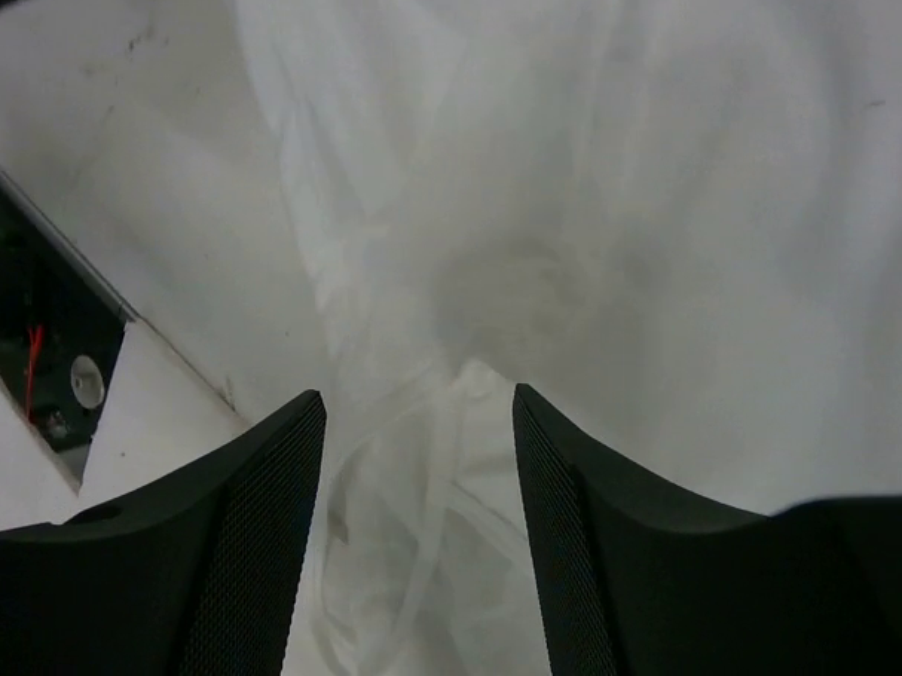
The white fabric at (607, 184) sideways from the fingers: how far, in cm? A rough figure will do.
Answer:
Estimate: 6 centimeters to the right.
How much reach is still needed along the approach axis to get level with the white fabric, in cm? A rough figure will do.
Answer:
Estimated 6 centimeters.
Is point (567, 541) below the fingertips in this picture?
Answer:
Yes.
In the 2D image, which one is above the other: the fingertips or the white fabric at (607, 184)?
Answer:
The white fabric at (607, 184) appears above the fingertips in the 2D image.
